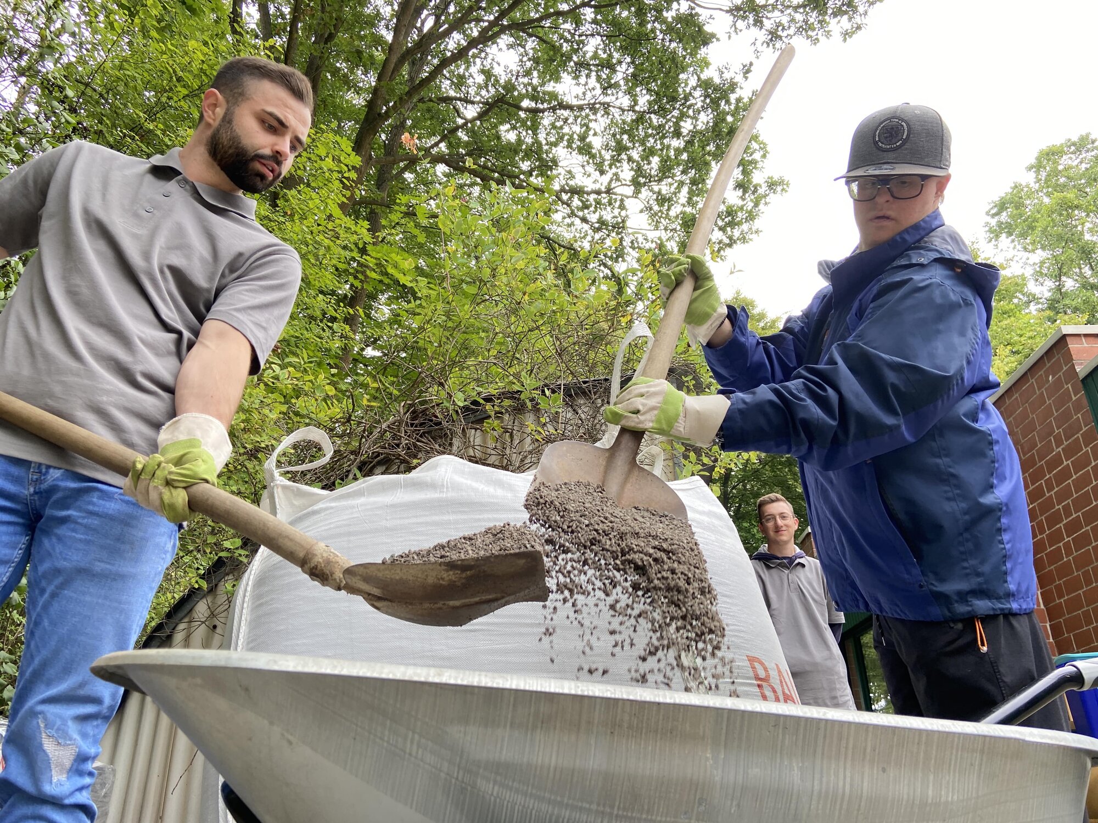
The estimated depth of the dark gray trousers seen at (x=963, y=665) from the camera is 1914 millimeters.
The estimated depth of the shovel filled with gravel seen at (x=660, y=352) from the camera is 2346 millimeters.
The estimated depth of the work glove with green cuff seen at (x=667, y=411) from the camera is 2055 millimeters.
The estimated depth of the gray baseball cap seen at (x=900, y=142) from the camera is 2179 millimeters.
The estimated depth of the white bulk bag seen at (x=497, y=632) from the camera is 2009 millimeters.
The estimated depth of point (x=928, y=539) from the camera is 1952 millimeters.
